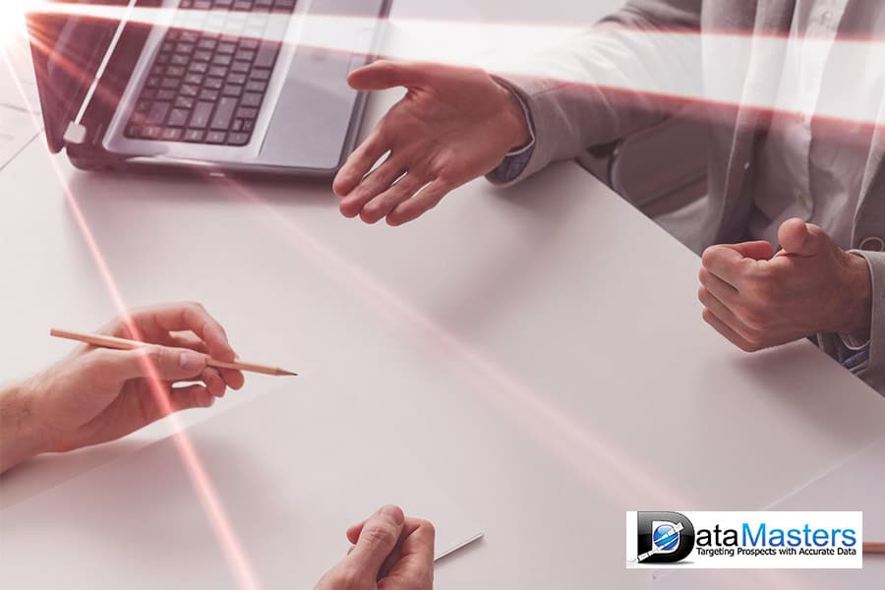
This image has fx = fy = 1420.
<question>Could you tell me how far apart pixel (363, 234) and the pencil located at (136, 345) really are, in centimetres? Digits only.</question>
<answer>22.2</answer>
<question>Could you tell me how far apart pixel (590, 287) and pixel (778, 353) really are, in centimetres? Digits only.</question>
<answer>14.3</answer>
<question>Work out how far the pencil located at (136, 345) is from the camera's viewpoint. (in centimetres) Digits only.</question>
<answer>96.1</answer>
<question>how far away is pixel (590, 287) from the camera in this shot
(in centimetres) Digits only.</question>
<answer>104.2</answer>
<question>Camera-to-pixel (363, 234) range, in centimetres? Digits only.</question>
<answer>110.8</answer>
